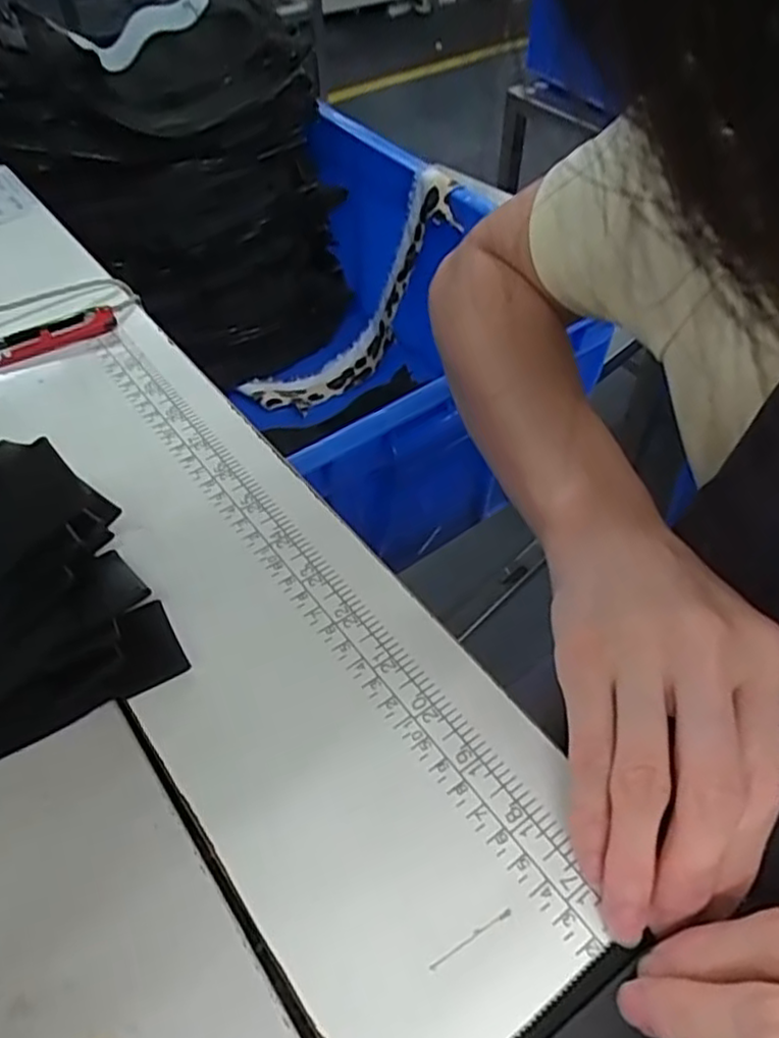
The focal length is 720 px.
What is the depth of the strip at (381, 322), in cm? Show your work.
Edges: (458, 182), (269, 409)
True size ≈ 27.3 cm
Size in pixels = √((458 − 269)² + (409 − 182)²) = 295 px
Depth = focal length × true size / size in pixels = 720 × 27.3 / 295 = 66.6 cm
